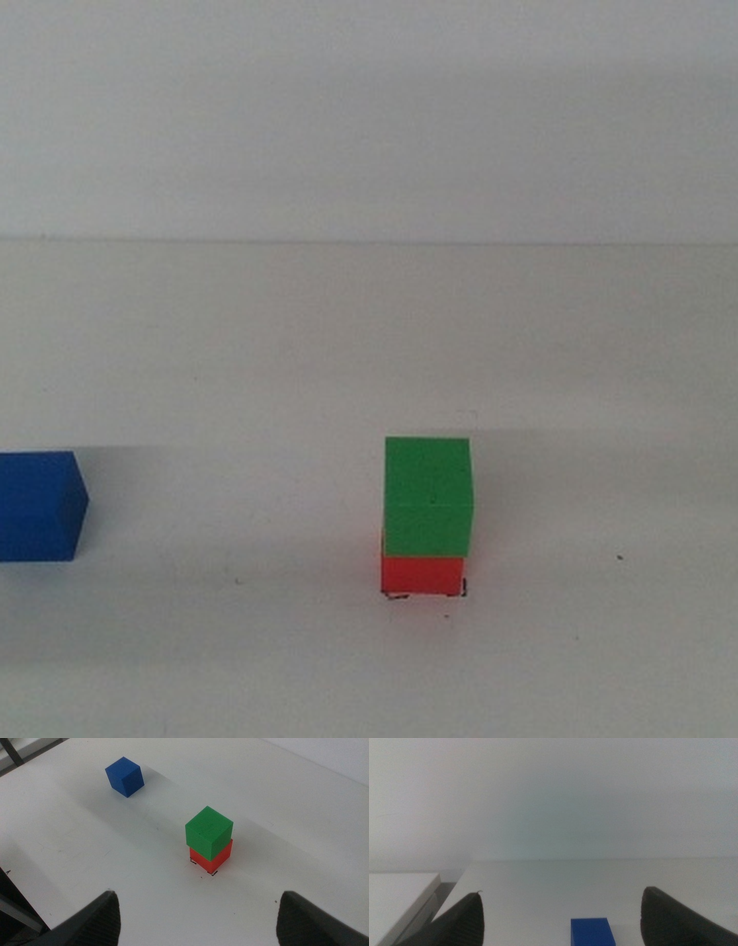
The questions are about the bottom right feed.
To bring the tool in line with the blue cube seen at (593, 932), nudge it right.
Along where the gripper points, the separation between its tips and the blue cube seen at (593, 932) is 17cm.
